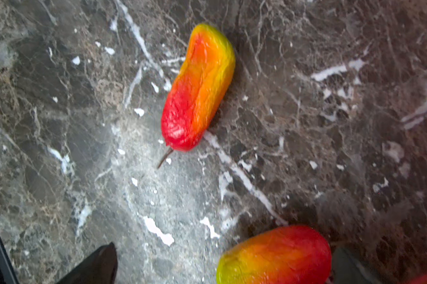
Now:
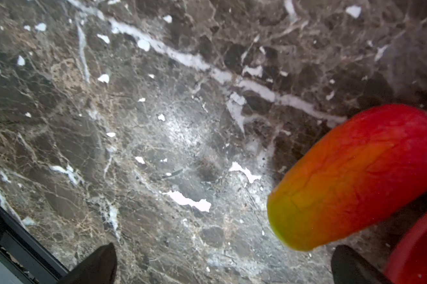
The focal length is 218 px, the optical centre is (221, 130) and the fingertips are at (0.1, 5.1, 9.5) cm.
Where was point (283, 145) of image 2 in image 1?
[243, 221]
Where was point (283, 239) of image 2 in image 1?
out of view
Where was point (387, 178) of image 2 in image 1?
[297, 274]
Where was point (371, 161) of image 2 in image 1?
[292, 260]
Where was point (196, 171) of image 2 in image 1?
[175, 211]
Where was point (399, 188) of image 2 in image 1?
[301, 283]
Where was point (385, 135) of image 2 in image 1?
[304, 248]
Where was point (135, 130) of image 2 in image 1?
[143, 159]
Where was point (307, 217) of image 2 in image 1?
[244, 280]
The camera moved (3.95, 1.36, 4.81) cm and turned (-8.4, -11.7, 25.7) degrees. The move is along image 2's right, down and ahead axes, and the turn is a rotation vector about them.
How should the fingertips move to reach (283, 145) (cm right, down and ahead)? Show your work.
Same point in image 1: (243, 221)
Lens distortion: small, but non-square pixels can throw off triangulation
Depth ≈ 12.4 cm
Right of the camera = (x − centre x) × depth / focal length = (283 − 221) × 12.4 / 218 = 3.5 cm
Down from the camera = (y − centre y) × depth / focal length = (145 − 130) × 12.4 / 218 = 0.9 cm
From the fingertips = (right, down, depth) − fingertips = (3.5, 0.9, 12.4) − (0.1, 5.1, 9.5) = (3.4, -4.2, 2.9) cm
Would closing now pinch that exact spot? no
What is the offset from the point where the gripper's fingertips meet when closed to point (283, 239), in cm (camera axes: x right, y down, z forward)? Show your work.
Same point in image 1: out of view, so can't triangulate
Depth ≈ 10.3 cm
Right of the camera ≈ 2.9 cm
Down from the camera ≈ 4.8 cm
From the fingertips = (right, down, depth) − fingertips = (2.9, 4.8, 10.3) − (0.1, 5.1, 9.5) = (2.8, -0.3, 0.8) cm
Would closing now pinch that exact spot? maybe
